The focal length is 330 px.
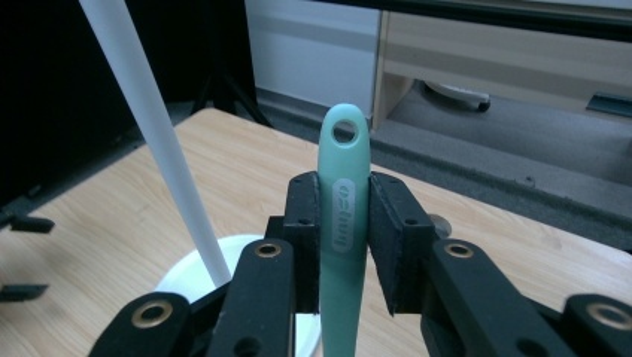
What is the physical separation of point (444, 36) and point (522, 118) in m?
0.797

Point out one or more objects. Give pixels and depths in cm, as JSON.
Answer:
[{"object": "green spatula", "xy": [343, 223], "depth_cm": 10.2}]

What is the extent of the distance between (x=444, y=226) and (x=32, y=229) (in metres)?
0.548

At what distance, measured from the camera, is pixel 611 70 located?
41.27 inches

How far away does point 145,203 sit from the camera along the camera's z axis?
51.8cm

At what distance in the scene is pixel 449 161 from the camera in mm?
1472

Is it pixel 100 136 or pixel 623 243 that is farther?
pixel 100 136

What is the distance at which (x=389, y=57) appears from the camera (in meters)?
1.406

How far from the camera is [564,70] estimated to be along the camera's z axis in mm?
1112

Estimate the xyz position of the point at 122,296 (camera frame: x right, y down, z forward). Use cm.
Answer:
(-23.9, 14.8, 39.9)

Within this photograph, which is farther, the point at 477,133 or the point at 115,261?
the point at 477,133

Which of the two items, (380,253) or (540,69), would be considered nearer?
(380,253)

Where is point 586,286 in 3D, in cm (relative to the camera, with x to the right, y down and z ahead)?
(32.8, 13.1, 38.9)

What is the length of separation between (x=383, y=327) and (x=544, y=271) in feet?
0.732

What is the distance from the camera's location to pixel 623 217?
1209 millimetres

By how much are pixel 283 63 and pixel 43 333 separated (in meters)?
1.517

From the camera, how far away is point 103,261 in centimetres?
44.0

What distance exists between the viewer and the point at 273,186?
21.17 inches
